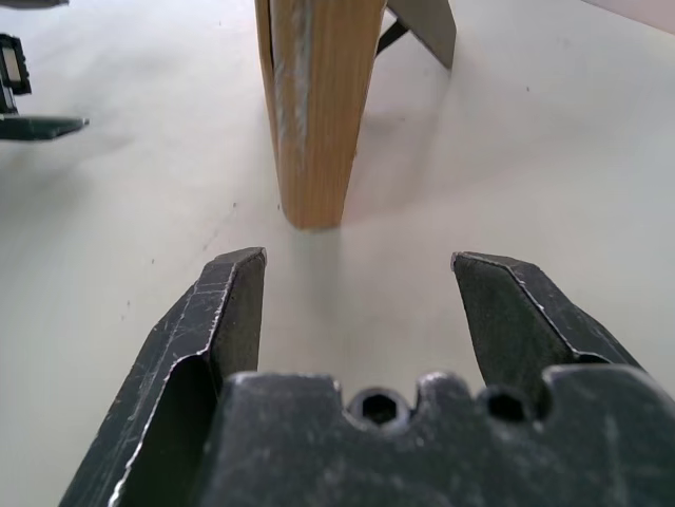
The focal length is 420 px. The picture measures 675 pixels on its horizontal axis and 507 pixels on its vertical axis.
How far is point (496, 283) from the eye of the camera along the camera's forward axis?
0.083 m

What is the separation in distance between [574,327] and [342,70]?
91 millimetres

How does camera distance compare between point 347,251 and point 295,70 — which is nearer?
point 295,70

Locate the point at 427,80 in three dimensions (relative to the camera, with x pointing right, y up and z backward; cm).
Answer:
(5.0, 8.9, -21.5)

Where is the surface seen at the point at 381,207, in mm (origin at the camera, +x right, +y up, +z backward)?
(22, 20, -183)

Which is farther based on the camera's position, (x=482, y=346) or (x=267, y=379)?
(x=482, y=346)

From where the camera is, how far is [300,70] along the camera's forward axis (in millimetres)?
118

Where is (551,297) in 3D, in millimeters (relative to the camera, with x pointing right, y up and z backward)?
(37, -7, -70)

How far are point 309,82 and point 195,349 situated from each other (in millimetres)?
89

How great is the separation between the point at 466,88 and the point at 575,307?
0.556 feet

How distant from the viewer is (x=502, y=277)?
79mm

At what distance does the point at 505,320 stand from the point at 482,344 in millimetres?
15

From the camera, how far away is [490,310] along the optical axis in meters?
0.086

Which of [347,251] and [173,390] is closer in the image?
[173,390]

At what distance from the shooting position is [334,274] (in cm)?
17.1

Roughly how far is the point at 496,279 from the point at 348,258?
0.310 feet

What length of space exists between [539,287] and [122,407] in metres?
0.068

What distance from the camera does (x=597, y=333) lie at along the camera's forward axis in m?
0.063

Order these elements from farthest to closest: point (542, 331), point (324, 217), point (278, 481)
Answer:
point (324, 217) → point (542, 331) → point (278, 481)

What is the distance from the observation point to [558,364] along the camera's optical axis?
0.063m

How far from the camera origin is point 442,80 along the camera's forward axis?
0.213 m

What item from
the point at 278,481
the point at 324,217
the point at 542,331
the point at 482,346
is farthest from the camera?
the point at 324,217

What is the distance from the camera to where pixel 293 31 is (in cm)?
10.9
